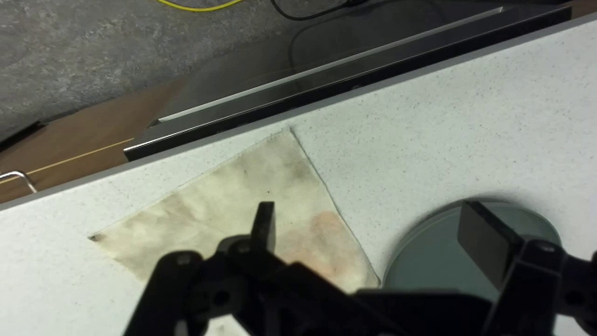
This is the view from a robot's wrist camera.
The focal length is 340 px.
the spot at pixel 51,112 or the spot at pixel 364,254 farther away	The spot at pixel 51,112.
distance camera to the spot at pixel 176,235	44 centimeters.
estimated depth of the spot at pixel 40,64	117 centimeters.
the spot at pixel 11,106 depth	122 centimeters.
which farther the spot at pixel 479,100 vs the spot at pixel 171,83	The spot at pixel 171,83.
